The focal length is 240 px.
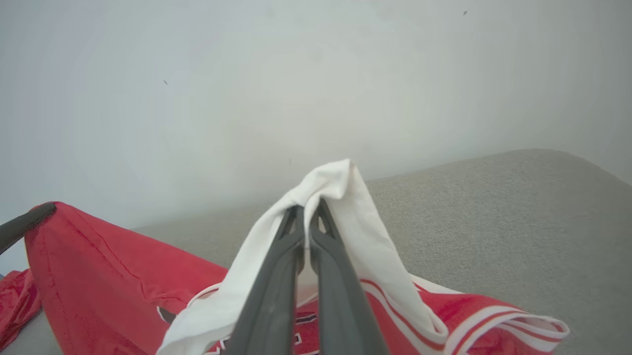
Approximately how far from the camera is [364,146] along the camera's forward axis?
0.519 meters

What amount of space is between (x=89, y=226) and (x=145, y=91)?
369 mm

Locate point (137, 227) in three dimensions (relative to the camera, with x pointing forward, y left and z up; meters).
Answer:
(0.710, 0.535, -0.089)

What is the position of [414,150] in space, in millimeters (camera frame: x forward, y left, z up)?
(512, -206, 98)

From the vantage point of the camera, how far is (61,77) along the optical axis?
19.58 inches

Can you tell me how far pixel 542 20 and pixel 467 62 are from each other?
0.412 feet

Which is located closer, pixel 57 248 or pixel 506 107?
pixel 57 248

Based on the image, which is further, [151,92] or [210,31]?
[151,92]

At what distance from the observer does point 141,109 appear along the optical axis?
524 millimetres

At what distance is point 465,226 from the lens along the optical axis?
11.97 inches

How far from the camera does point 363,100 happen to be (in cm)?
47.2

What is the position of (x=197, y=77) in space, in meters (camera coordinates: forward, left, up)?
(0.479, 0.239, 0.239)

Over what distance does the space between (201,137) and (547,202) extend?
624 millimetres

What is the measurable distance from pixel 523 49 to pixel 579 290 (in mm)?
406

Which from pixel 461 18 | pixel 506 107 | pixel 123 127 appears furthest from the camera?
pixel 123 127

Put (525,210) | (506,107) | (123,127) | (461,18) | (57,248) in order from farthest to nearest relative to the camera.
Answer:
(123,127) → (506,107) → (461,18) → (525,210) → (57,248)

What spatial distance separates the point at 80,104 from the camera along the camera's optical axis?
0.528m

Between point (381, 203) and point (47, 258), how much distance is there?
42.1 centimetres

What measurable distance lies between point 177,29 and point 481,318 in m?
0.604

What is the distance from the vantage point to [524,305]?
0.690 ft

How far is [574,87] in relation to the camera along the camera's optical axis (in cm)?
41.5

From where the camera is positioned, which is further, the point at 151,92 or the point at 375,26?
the point at 151,92

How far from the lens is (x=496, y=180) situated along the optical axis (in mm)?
371
